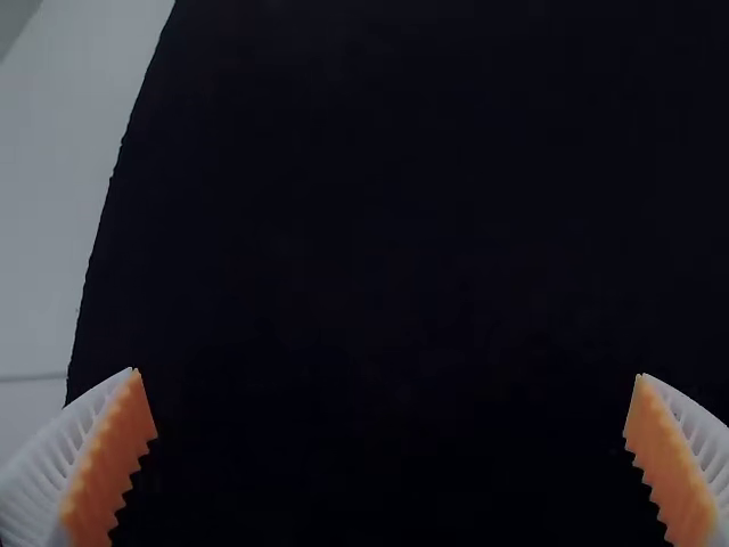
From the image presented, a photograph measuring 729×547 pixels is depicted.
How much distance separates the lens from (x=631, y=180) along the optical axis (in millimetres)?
308

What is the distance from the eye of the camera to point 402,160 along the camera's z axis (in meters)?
0.334

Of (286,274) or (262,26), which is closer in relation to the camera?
(286,274)

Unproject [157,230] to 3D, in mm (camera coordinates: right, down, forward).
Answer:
(-130, -30, 327)

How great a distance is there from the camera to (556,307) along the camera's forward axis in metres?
0.272

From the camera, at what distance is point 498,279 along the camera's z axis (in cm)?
28.4

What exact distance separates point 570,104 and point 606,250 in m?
0.108

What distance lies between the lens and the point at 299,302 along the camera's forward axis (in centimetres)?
29.0

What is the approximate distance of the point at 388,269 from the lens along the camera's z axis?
294mm

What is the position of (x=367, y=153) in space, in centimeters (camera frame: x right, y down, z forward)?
(-1.4, -7.2, 34.0)

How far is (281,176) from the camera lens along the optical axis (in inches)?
13.31

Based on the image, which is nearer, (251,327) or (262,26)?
(251,327)

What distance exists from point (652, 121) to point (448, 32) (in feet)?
0.505

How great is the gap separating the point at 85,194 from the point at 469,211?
0.243 metres

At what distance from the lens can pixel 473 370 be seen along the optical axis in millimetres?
260

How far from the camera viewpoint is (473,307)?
27.8 centimetres

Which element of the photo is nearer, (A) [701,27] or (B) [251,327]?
(B) [251,327]

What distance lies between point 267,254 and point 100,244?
10.6 centimetres

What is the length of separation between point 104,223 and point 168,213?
0.143 ft

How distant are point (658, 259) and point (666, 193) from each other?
4.5 cm

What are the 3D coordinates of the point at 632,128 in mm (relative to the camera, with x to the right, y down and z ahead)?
(138, -90, 329)
